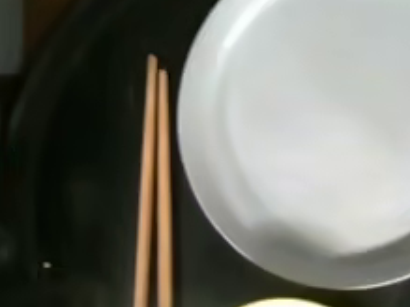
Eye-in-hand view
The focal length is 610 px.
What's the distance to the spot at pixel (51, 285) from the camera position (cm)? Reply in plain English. From the viewpoint of this photo, the spot at pixel (51, 285) is 42.0 centimetres away.
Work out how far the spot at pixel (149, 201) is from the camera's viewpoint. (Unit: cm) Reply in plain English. The distance between the lens and the spot at pixel (149, 201) is 38.4 centimetres.
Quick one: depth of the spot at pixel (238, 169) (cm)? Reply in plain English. The spot at pixel (238, 169) is at a depth of 35.9 centimetres.
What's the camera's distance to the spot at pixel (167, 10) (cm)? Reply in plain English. The distance from the camera to the spot at pixel (167, 10) is 38.8 centimetres.
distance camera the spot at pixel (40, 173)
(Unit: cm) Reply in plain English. The depth of the spot at pixel (40, 173) is 42.7 centimetres.
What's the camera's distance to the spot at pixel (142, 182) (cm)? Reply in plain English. Looking through the camera, the spot at pixel (142, 182) is about 38.5 centimetres away.
